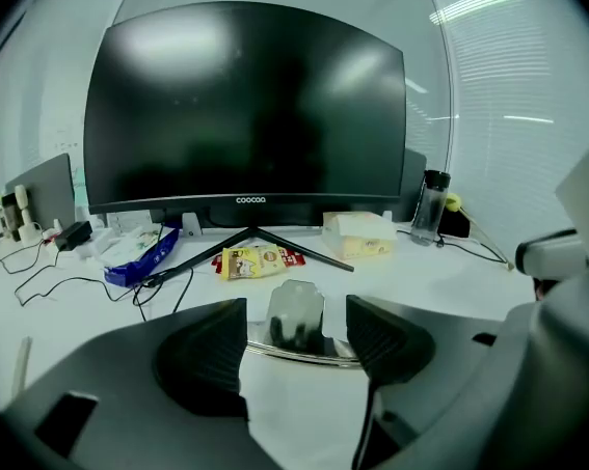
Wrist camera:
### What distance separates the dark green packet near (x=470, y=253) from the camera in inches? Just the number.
not in this picture

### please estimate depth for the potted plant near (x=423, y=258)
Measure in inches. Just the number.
not in the image

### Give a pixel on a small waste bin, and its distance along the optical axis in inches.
not found

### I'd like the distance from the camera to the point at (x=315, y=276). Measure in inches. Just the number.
9.7

